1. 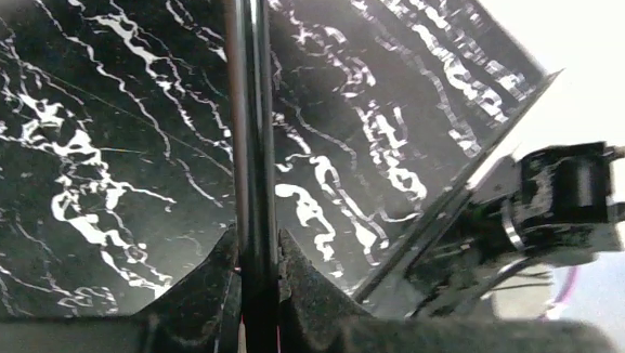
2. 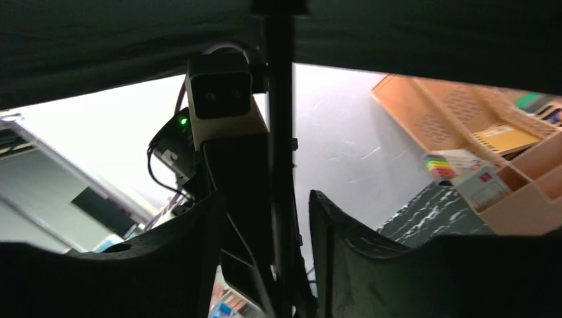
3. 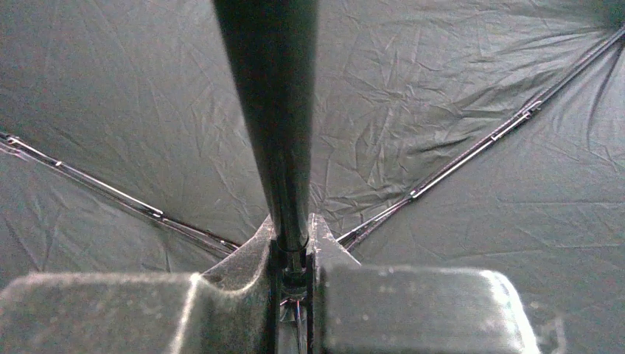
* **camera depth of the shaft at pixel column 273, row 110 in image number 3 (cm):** 4.7
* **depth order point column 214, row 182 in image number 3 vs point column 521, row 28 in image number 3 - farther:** point column 521, row 28 in image number 3
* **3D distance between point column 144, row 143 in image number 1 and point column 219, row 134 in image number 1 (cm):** 6.5
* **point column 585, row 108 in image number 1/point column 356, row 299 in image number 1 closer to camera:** point column 356, row 299 in image number 1
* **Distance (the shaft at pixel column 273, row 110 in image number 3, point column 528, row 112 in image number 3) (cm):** 32.2
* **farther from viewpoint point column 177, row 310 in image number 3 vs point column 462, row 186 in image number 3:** point column 462, row 186 in image number 3
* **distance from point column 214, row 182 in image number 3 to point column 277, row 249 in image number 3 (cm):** 19.9
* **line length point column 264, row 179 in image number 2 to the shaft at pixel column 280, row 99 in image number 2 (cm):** 9.5
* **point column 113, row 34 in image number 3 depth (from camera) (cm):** 32.4
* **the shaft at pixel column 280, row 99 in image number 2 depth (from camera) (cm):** 10.4
